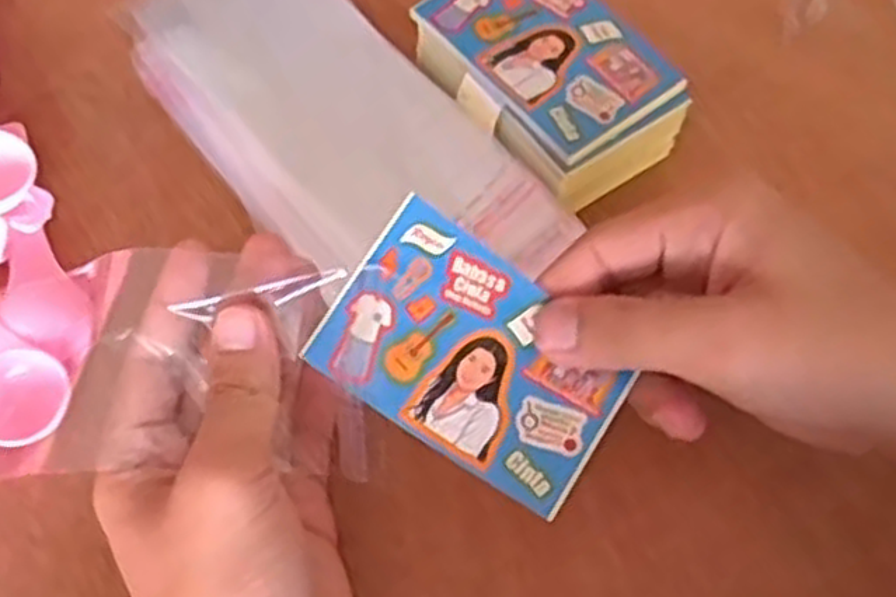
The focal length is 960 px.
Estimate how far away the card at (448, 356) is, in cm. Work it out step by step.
Endpoints: (349, 272), (600, 440)
True size ≈ 9.2 cm
Size in the image = √((600 - 349)² + (440 - 272)²) = 302 px
Depth = focal length × true size / size in the image = 960 × 9.2 / 302 = 29.2 cm
